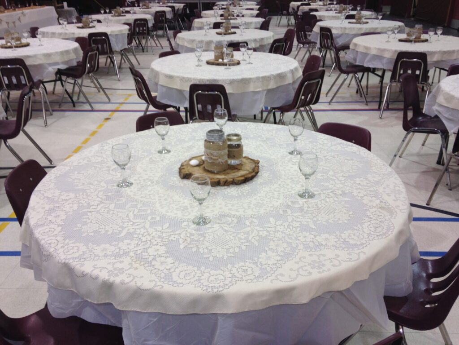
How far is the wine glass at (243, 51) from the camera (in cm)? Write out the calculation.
Edges: (243, 42), (243, 61)
Real span ≈ 21.6 cm
Apparent span = 61 - 42 = 19 px
Focal length ≈ 400 px
Depth = focal length × real span / apparent span = 400 × 21.6 / 19 = 454.7 cm
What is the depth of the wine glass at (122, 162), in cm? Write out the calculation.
Edges: (120, 143), (123, 187)
Real span ≈ 21.1 cm
Apparent span = √((123 - 120)² + (187 - 143)²) = 44 px
Depth = focal length × real span / apparent span = 400 × 21.1 / 44 = 191.8 cm
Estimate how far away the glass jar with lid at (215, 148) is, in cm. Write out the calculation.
Edges: (215, 128), (216, 172)
Real span ≈ 21.4 cm
Apparent span = √((216 - 215)² + (172 - 128)²) = 44 px
Depth = focal length × real span / apparent span = 400 × 21.4 / 44 = 194.5 cm
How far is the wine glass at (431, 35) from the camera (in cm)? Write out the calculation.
Edges: (431, 28), (431, 42)
Real span ≈ 20.8 cm
Apparent span = 42 - 28 = 14 px
Depth = focal length × real span / apparent span = 400 × 20.8 / 14 = 594.3 cm
